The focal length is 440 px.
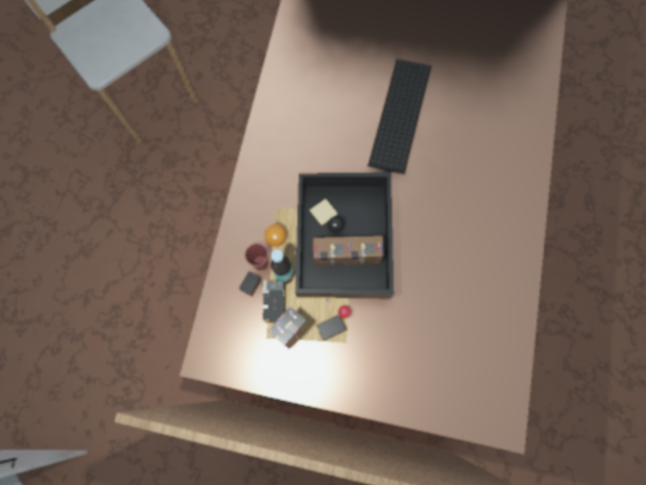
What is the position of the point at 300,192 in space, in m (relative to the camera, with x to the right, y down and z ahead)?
(-0.074, -0.158, 1.430)

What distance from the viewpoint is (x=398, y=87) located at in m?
1.617

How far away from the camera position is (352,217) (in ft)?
4.848

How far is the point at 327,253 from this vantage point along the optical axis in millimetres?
1358

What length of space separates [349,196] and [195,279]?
1023mm

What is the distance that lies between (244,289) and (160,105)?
5.152 feet

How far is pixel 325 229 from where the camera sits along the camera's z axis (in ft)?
4.810

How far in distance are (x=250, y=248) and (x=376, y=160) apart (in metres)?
0.530

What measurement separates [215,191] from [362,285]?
119.5cm

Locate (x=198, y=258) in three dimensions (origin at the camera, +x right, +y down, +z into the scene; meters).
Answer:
(-0.629, 0.083, 2.176)

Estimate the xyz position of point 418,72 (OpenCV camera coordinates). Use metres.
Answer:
(0.335, -0.600, 1.636)

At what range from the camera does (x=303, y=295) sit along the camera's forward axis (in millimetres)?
1356

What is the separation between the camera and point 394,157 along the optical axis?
1.534 metres

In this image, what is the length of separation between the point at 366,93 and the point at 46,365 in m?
1.906

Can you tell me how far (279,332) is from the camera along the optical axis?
1.196 m

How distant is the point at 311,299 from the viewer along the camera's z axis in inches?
54.89

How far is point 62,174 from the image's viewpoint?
233.6 cm
